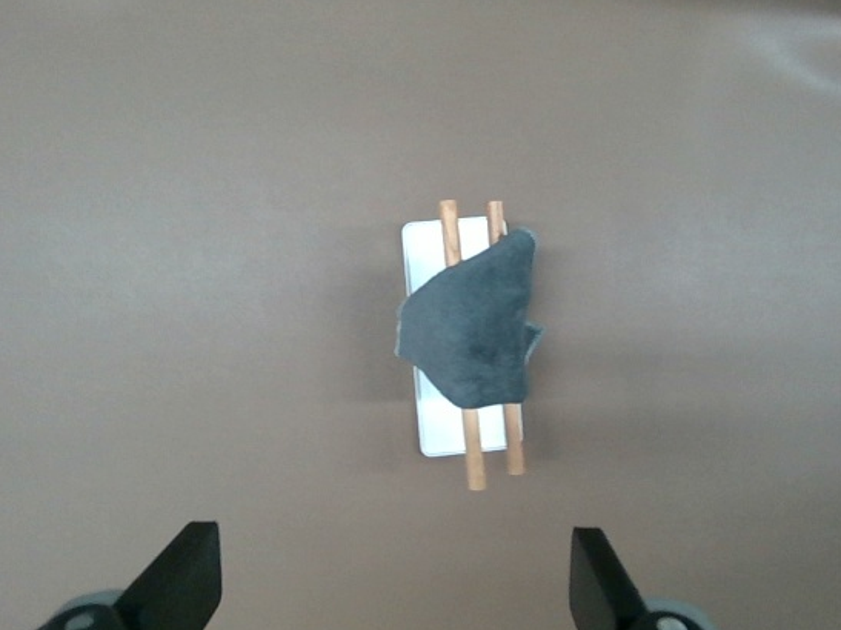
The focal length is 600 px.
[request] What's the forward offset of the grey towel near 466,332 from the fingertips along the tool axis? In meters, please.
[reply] 0.325 m
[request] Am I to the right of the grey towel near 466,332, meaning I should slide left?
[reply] no
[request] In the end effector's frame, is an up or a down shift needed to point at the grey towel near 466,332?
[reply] up
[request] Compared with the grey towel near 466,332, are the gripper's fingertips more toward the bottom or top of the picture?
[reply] bottom
